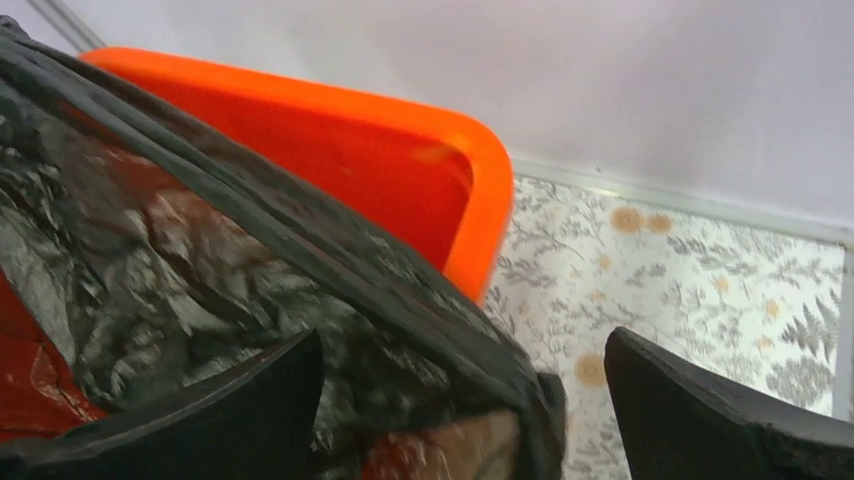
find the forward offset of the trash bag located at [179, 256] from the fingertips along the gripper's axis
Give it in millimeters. 48mm
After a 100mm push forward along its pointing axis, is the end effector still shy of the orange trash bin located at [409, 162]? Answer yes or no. yes
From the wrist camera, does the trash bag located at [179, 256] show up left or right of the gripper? left
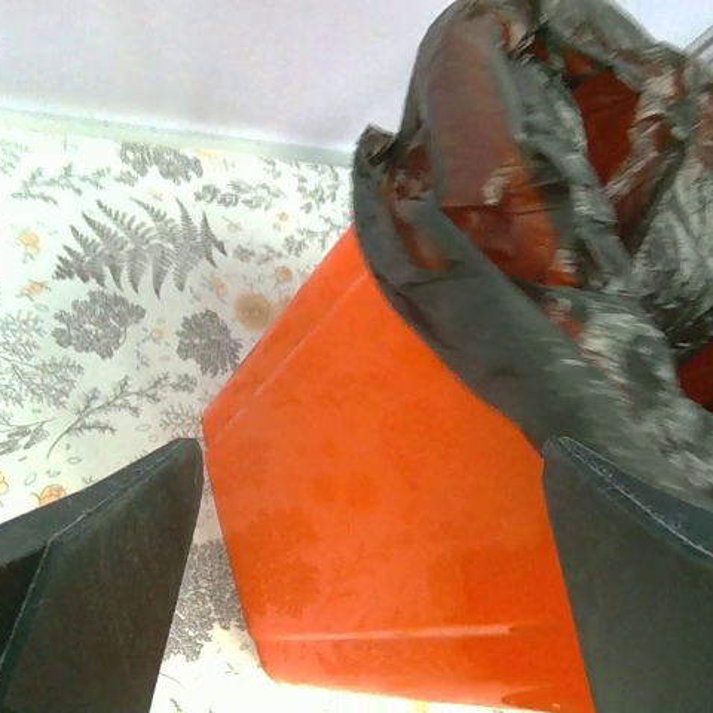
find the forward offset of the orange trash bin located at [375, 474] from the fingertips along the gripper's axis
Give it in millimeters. 81mm
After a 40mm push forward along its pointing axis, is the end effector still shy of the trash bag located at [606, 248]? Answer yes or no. yes
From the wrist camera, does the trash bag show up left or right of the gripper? right
